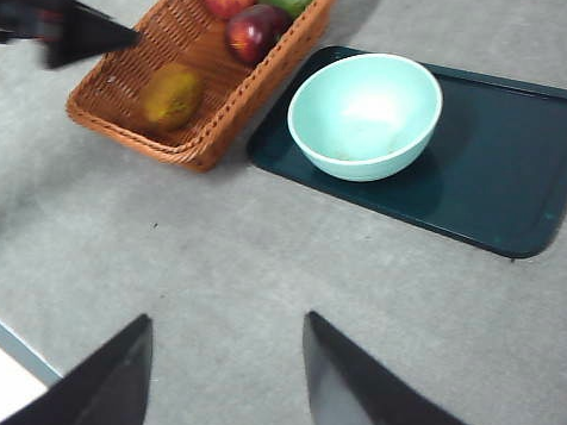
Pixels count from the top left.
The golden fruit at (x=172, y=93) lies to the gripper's left.
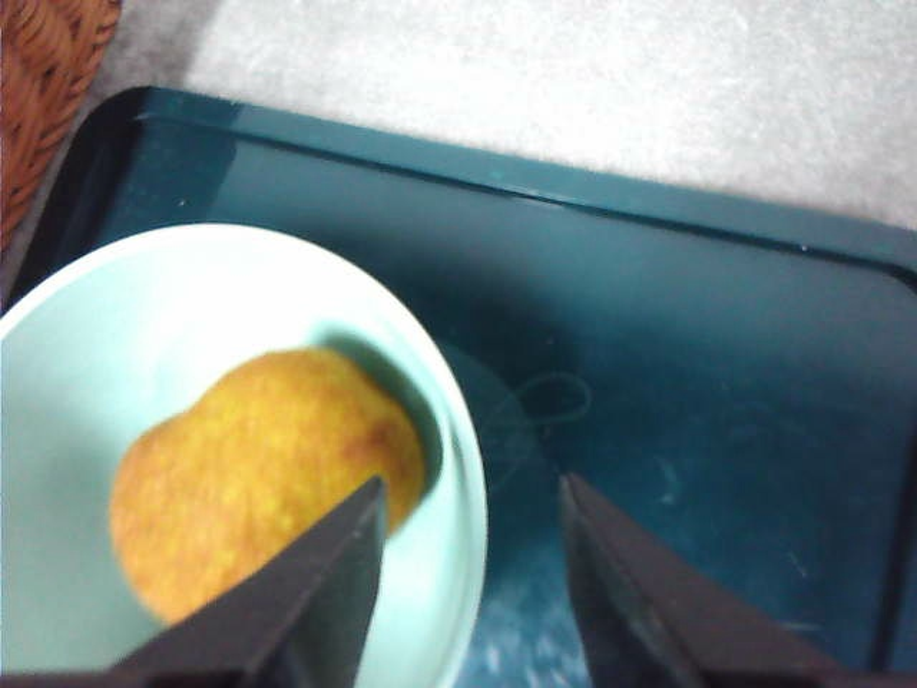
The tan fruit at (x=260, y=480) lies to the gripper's left.
